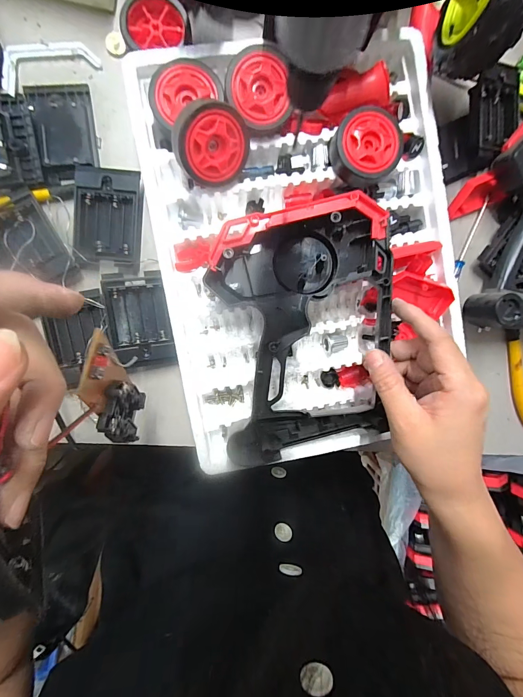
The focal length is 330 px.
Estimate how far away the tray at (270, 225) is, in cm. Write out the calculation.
Edges: (262, 41), (335, 453)
Physical span ≈ 36.0 cm
Span in the image = sqrt((335 - 262)^2 + (453 - 41)^2) = 418 px
Distance = focal length * physical span / span in the image = 330 * 36.0 / 418 = 28.4 cm
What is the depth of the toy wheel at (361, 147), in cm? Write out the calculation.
Edges: (366, 106), (366, 189)
Physical span ≈ 7.0 cm
Span in the image = 189 - 106 = 83 px
Distance = focal length * physical span / span in the image = 330 * 7.0 / 83 = 27.8 cm
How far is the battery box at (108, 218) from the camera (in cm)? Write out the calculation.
Edges: (108, 168), (108, 261)
Physical span ≈ 8.2 cm
Span in the image = 261 - 168 = 93 px
Distance = focal length * physical span / span in the image = 330 * 8.2 / 93 = 29.1 cm
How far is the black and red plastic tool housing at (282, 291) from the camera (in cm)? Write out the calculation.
Edges: (275, 211), (275, 463)
Physical span ≈ 20.8 cm
Span in the image = 463 - 211 = 252 px
Distance = focal length * physical span / span in the image = 330 * 20.8 / 252 = 27.2 cm
